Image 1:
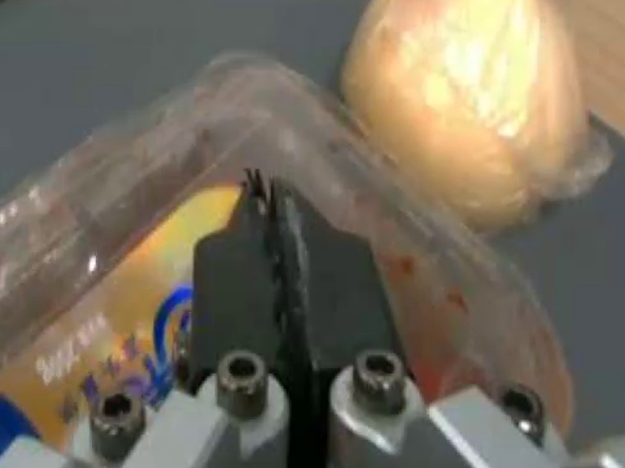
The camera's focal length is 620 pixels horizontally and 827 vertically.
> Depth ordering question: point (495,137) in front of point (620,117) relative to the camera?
yes
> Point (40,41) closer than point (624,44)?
yes
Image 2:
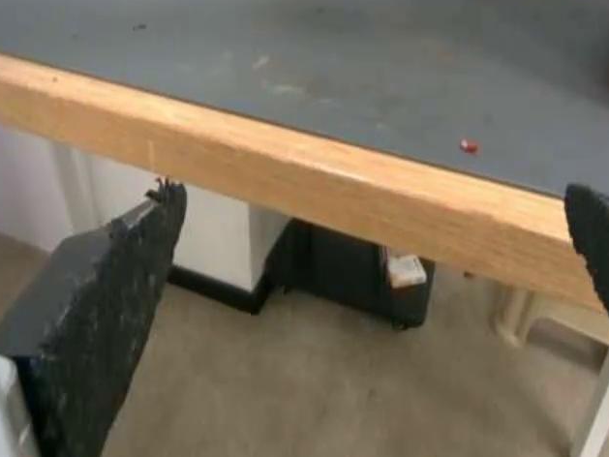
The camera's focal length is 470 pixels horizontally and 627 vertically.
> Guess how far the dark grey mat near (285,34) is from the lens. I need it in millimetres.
Approximately 327 mm.
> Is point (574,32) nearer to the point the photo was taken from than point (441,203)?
no
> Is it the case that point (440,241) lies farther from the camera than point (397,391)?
no
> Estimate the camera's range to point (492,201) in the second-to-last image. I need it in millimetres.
It's roughly 208 mm from the lens.
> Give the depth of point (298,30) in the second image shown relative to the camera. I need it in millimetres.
The camera is 334 mm from point (298,30) in the second image shown.
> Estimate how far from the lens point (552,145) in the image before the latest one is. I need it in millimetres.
Approximately 207 mm.
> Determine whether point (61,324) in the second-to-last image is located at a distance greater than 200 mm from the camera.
no
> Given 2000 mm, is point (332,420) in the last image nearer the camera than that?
yes
